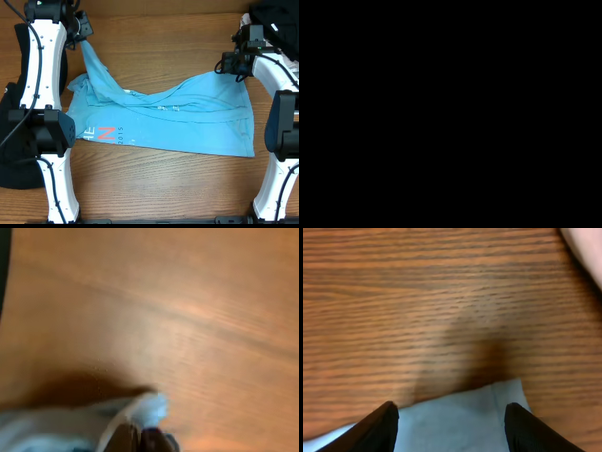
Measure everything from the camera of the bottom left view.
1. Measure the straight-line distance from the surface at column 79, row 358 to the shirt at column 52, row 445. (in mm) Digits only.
71
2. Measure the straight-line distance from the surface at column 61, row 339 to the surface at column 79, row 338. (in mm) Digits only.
14
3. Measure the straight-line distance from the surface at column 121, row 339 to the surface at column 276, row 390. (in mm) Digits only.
144
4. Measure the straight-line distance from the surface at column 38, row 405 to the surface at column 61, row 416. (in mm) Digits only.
30
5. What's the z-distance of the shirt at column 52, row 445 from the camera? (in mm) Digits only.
236
